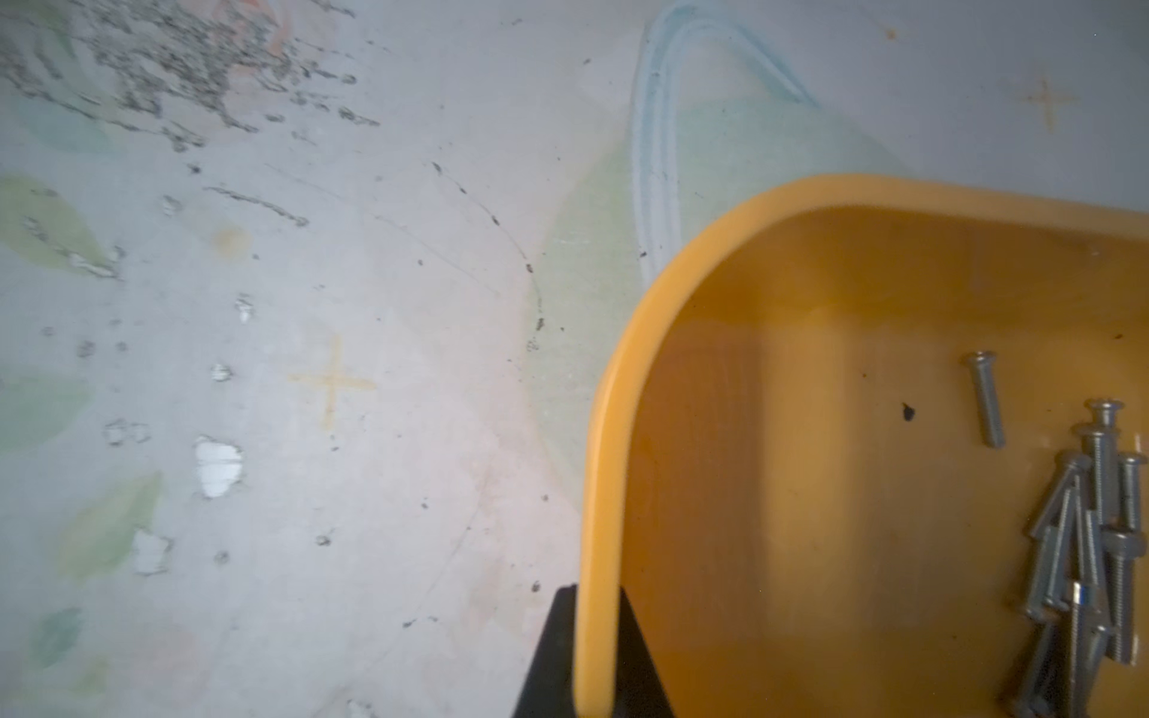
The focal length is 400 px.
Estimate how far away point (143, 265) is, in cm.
15.1
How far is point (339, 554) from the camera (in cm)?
14.7
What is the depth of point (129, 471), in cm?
14.3
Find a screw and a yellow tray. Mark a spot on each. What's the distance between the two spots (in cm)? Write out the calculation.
Screw: at (979, 362), depth ≈ 14.4 cm
Yellow tray: at (804, 529), depth ≈ 13.8 cm
Gap across the image ≈ 8.5 cm
Depth gap = 14.4 - 13.8 = 0.6 cm
Distance = √(gap across the image² + depth gap²) = √(8.5² + 0.6²) = 8.5 cm
